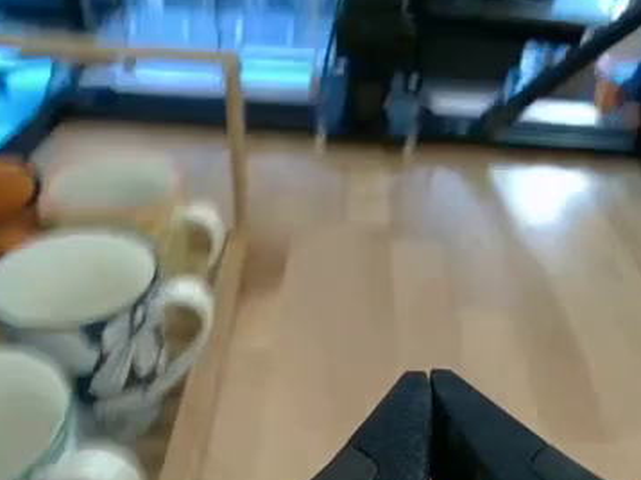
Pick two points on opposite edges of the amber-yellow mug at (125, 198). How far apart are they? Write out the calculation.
Physical span: about 11.6 cm
Endpoints: (59, 170), (223, 241)
Span in the image = sqrt((223 - 59)^2 + (241 - 170)^2) = 179 px
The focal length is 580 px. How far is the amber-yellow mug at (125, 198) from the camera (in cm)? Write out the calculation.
Depth = focal length * physical span / span in the image = 580 * 11.6 / 179 = 37.6 cm
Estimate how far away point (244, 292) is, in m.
0.474
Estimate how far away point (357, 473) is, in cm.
6.6
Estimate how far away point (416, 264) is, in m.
0.528
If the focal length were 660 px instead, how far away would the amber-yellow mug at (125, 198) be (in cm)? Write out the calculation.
Depth = focal length * physical span / span in the image = 660 * 11.6 / 179 = 42.8 cm
